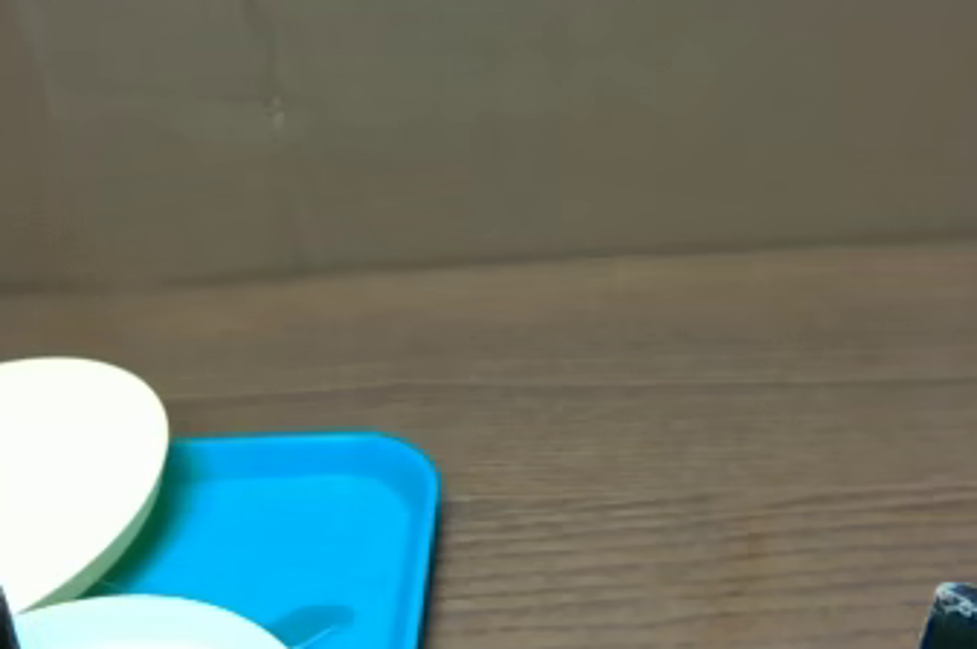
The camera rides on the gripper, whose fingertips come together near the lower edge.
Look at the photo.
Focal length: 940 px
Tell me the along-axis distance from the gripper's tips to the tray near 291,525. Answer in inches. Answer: Approximately 9.7 in.
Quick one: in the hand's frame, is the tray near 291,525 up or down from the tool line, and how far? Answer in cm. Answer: Down 18.3 cm.
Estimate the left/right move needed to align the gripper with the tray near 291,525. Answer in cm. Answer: Left 7.3 cm.
